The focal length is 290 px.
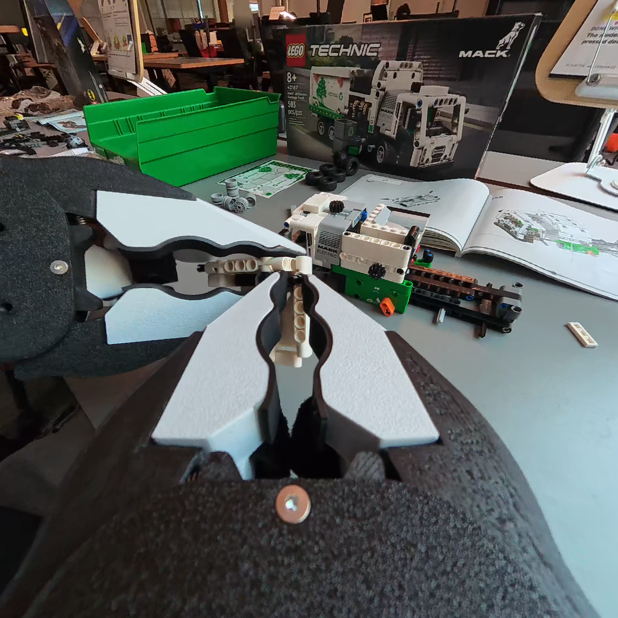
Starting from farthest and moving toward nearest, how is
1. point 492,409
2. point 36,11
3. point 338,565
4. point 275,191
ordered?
point 36,11
point 275,191
point 492,409
point 338,565

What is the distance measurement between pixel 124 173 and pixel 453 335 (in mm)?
245

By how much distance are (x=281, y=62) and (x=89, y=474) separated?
1.974 m

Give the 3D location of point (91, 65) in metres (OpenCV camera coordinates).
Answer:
(-0.799, -0.891, 1.006)

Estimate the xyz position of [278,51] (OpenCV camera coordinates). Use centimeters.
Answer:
(-16.8, -134.0, 147.0)

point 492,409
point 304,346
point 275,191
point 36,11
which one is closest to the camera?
point 304,346

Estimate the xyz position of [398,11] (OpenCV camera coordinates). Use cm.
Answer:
(132.4, -450.7, 435.7)

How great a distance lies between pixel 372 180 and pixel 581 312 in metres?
0.330

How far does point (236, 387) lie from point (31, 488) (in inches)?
14.77

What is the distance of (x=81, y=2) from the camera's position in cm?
290.0

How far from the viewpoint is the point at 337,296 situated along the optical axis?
0.374 ft

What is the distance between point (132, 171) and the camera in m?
0.124

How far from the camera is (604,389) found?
8.06 inches

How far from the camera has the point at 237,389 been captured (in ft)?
0.244

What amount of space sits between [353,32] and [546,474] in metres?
0.558

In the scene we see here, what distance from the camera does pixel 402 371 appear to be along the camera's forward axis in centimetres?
8.2

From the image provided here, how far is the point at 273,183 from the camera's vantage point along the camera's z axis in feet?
1.573

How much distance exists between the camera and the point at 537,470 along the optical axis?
168 millimetres

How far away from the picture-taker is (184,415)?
0.223ft

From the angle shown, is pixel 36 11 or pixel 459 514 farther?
pixel 36 11

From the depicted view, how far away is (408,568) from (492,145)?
1.555 meters

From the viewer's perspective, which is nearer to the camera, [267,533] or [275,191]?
[267,533]
